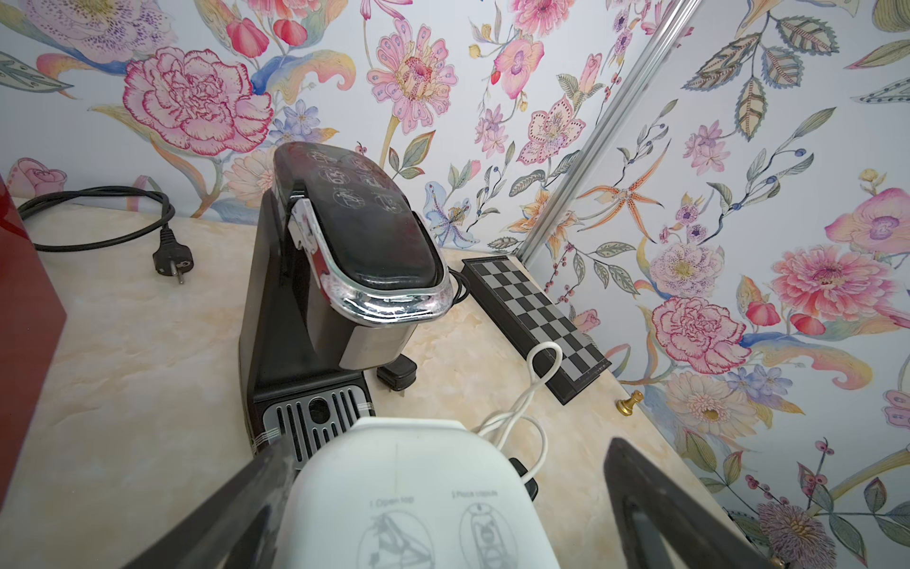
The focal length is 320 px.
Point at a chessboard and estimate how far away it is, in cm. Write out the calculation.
Location: (526, 315)
Endpoints: (481, 257), (587, 385)
Size in the image = √((587 - 481)² + (385 - 257)²) = 166 px
Real size ≈ 31.5 cm
Distance = focal length × real size / size in the image = 320 × 31.5 / 166 = 60.7 cm
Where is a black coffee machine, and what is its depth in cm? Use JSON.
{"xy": [349, 275], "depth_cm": 18.5}
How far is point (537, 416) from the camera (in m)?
0.491
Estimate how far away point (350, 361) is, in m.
0.218
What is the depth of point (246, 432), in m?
0.308
